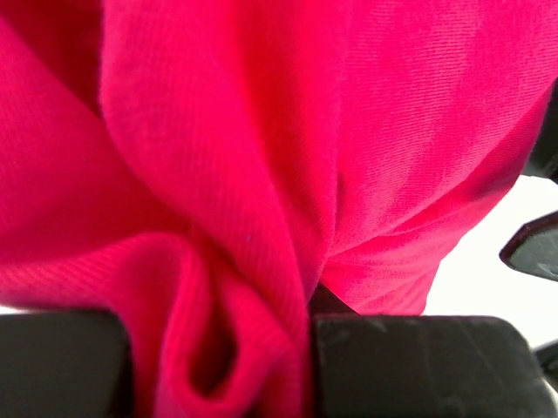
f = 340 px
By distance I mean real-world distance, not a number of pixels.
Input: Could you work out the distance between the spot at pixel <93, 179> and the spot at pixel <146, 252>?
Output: 2.9 cm
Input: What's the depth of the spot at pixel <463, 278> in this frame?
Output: 24.7 cm
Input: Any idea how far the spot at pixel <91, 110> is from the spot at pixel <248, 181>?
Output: 4.3 cm
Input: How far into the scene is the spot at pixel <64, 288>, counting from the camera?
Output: 6.3 cm
